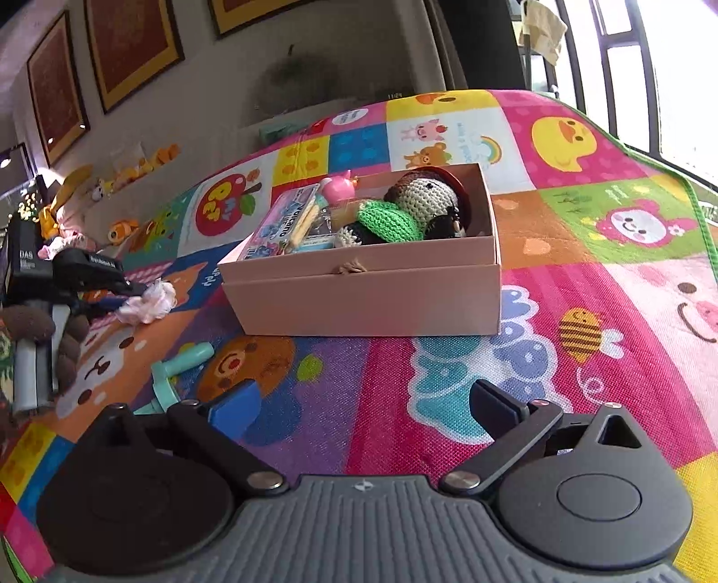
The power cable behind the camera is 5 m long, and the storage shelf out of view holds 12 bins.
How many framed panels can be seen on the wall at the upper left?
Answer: Three framed panels
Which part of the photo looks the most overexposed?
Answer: The window area at the upper right is the most overexposed.
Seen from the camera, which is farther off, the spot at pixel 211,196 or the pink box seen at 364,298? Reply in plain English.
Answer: For the spot at pixel 211,196 versus the pink box seen at 364,298, the deeper object is the spot at pixel 211,196.
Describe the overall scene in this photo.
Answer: A pale pink box holding crocheted figures and other small items sits on a colorful patchwork-style mat printed with cartoon animals. Black gripper jaws are in the foreground, and another gripper at the left is near a crumpled pale pink object. Framed panels hang on the wall behind, and there is a bright window at the upper right.
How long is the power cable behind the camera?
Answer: The power cable is 5 m long.
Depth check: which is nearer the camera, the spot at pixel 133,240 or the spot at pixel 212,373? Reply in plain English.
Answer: Checking the spot at pixel 133,240 against the spot at pixel 212,373, the one with less depth is the spot at pixel 212,373.
